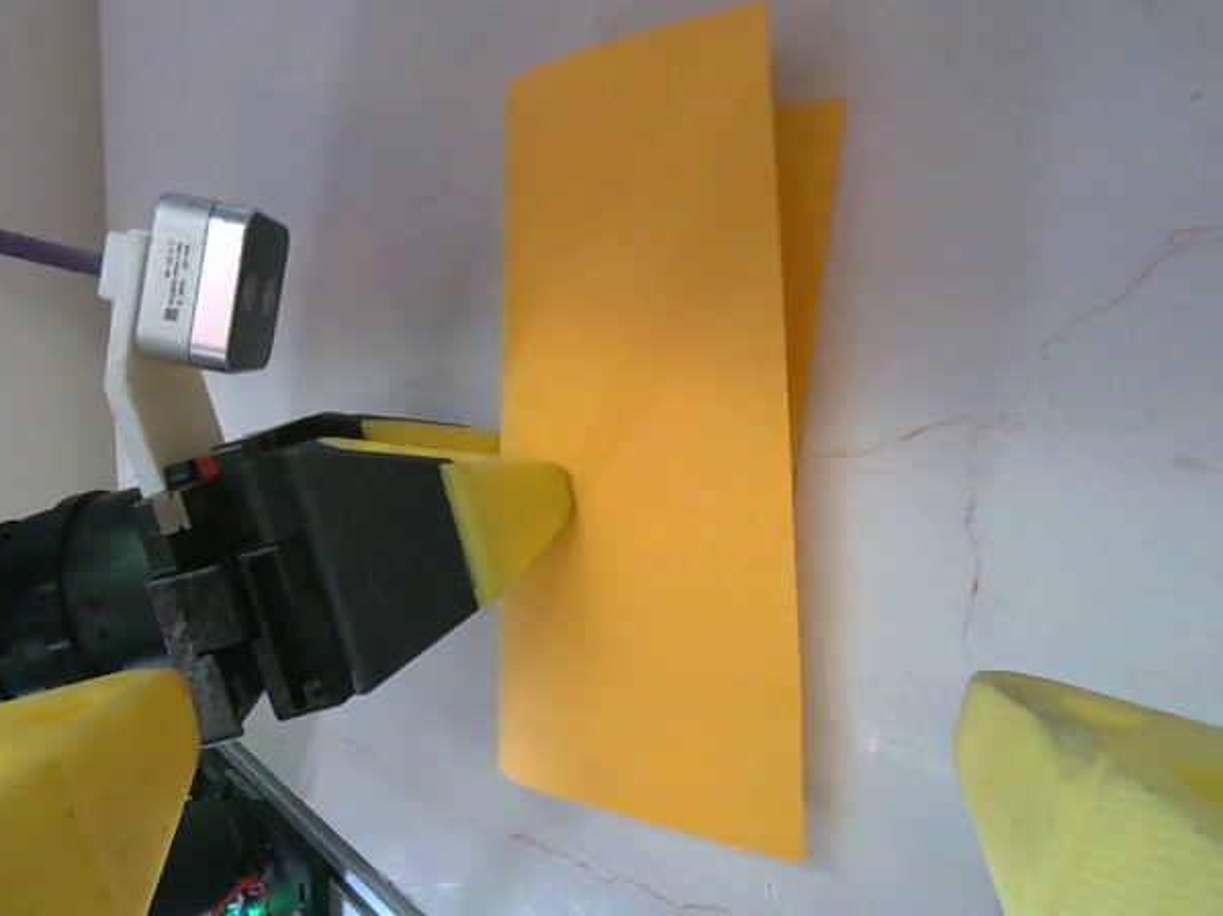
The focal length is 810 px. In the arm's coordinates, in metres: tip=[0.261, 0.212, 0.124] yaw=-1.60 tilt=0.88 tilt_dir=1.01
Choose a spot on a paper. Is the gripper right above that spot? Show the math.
Paper: pixel (647, 634)
Where the gripper would land: (957, 561)
Offset right in the image ≈ -0.070 m
Offset up in the image ≈ -0.029 m
Image right, in the arm's axes = (cos(yaw), sin(yaw)) = (cos(-1.60), sin(-1.60)) = (-0.029, -1.000)
Image up, in the arm's axes = (-sin(yaw), cos(yaw)) = (1.000, -0.029)
Move = offset right × image right + offset up × image up = -0.070 × (-0.029, -1.000) + (-0.029) × (1.000, -0.029) = (-0.027, 0.071) m
Goal = tip + move = (0.261, 0.212) + (-0.027, 0.071) = (0.234, 0.283) m
Length of the move = √((-0.027)² + 0.071²) = 0.076 m
Lined up (within 0.02 m)? 0.076 ≥ 0.02, so no
